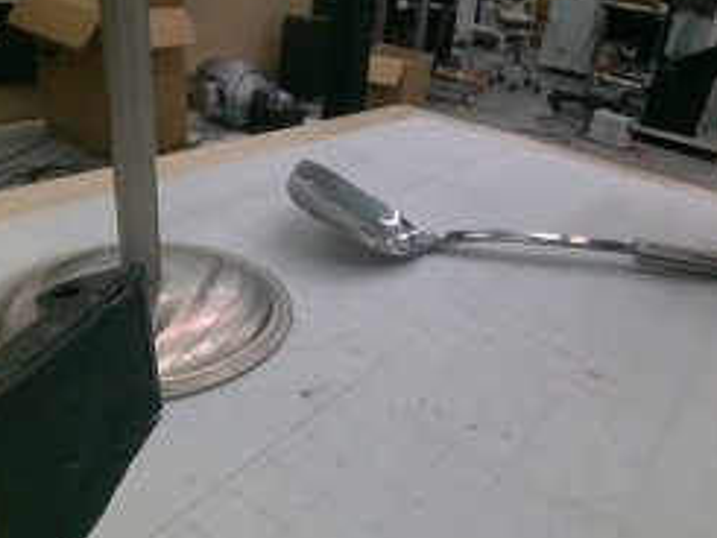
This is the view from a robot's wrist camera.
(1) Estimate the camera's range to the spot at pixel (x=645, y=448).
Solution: 10.7 inches
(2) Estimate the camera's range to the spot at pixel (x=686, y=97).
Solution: 126.8 inches
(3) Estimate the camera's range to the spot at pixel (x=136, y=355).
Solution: 3.3 inches
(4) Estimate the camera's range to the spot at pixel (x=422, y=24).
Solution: 132.9 inches
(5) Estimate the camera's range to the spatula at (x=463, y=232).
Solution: 17.2 inches
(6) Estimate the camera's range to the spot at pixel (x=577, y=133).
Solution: 130.9 inches
